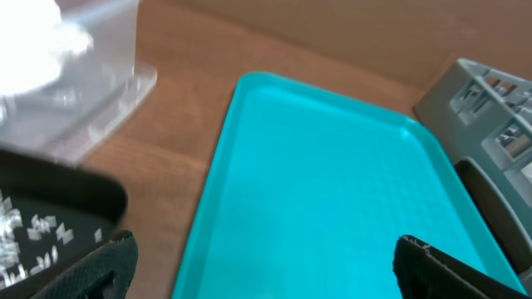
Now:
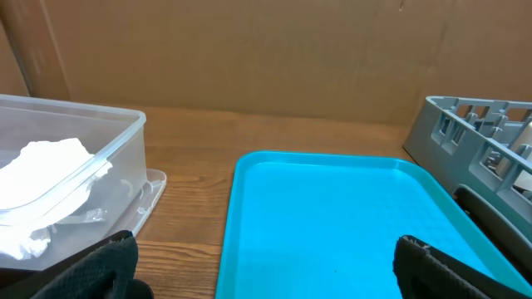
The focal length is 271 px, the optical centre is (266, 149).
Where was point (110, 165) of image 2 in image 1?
[90, 39]
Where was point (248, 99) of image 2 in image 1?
[263, 15]
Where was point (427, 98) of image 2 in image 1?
[459, 60]
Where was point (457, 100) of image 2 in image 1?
[488, 70]
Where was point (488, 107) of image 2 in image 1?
[515, 86]
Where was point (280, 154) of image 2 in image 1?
[288, 82]
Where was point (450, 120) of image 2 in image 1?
[479, 89]
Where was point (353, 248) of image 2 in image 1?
[347, 195]
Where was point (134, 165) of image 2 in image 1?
[121, 50]
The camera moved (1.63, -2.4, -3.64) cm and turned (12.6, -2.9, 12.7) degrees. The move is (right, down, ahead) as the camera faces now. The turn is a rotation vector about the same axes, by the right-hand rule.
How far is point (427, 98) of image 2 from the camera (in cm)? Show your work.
Match in image 1: (459, 60)
Lens distortion: small
With the camera's turn undone = (459, 60) rotated by (-12.6, 2.9, -12.7) degrees = (450, 80)
Disparity in x = 450 - 427 = 23 px
Pixels from centre = 450 - 266 = 184 px
Depth = (focal length × move right - pixels from centre × move ahead) / disparity = (271 × 1.63 - 184 × (-3.64)) / 23 = (441.73 - (-669.76)) / 23 = 1111.49 / 23 = 48.3 cm
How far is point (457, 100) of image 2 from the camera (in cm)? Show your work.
Match in image 1: (488, 70)
Lens distortion: small
With the camera's turn undone = (488, 70) rotated by (-12.6, 2.9, -12.7) degrees = (482, 83)
Disparity in x = 482 - 457 = 25 px
Pixels from centre = 482 - 266 = 216 px
Depth = (focal length × move right - pixels from centre × move ahead) / disparity = (271 × 1.63 - 216 × (-3.64)) / 25 = (441.73 - (-786.24)) / 25 = 1227.97 / 25 = 49.1 cm
